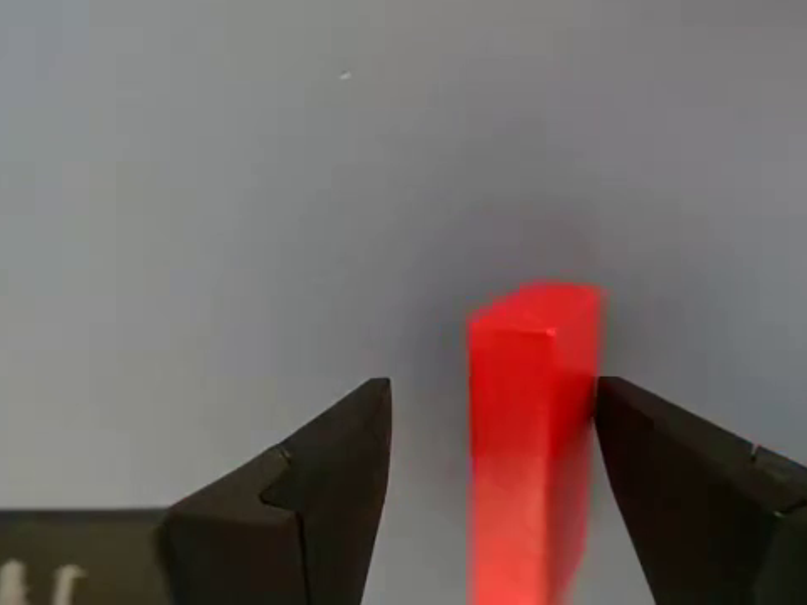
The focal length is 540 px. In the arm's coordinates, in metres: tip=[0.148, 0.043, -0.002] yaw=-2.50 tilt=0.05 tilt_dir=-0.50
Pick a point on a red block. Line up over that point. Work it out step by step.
Red block: at (532, 441)
Spot straight below the gripper: (494, 396)
Offset right in the image ≈ 0.005 m
Offset up in the image ≈ 0.001 m
Image right, in the arm's axes = (cos(yaw), sin(yaw)) = (cos(-2.50), sin(-2.50)) = (-0.801, -0.598)
Image up, in the arm's axes = (-sin(yaw), cos(yaw)) = (0.598, -0.801)
Move = offset right × image right + offset up × image up = 0.005 × (-0.801, -0.598) + 0.001 × (0.598, -0.801) = (-0.003, -0.004) m
Goal = tip + move = (0.148, 0.043) + (-0.003, -0.004) = (0.145, 0.039) m
Distance to move = √((-0.003)² + (-0.004)²) = 0.005 m
Already lined up (within 0.02 m)? 0.005 < 0.02, so yes
